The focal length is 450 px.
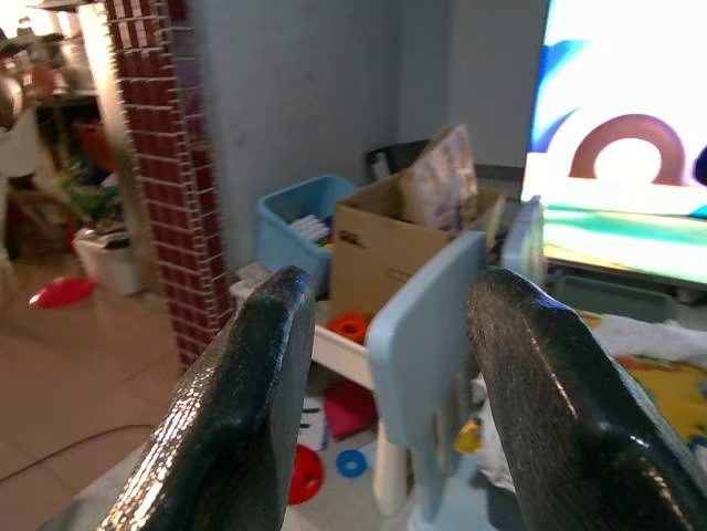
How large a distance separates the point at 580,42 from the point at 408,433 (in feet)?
3.34

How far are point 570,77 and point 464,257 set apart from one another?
0.72 m

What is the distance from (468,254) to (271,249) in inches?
21.28

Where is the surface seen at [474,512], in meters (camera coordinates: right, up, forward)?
(0.178, -0.372, 0.664)

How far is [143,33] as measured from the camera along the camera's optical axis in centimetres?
84.3

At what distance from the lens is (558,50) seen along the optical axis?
1.09 m

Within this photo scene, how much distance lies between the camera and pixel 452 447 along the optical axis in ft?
2.23

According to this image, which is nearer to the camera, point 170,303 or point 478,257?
point 478,257

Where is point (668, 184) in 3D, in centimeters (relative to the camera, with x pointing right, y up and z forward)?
(74.3, 18.5, 105.6)

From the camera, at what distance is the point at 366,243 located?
89.6 centimetres

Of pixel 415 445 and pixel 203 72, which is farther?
pixel 203 72

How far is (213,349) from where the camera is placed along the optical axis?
69mm

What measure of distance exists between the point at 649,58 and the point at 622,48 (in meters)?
0.06

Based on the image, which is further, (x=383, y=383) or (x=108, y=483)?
(x=108, y=483)

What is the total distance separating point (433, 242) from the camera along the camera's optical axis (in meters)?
0.82

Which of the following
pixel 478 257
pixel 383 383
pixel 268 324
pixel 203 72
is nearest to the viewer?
pixel 268 324

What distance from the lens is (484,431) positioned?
1.879 ft

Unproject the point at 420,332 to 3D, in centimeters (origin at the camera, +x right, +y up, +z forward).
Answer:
(7.9, -8.4, 53.8)

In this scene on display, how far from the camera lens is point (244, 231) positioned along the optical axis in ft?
3.56

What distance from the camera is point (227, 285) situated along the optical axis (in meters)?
1.05

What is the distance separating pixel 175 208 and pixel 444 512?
2.534ft

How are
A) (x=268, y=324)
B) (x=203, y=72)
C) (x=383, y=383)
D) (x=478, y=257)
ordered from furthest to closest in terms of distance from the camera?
(x=203, y=72) > (x=478, y=257) > (x=383, y=383) > (x=268, y=324)

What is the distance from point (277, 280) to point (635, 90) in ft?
4.03
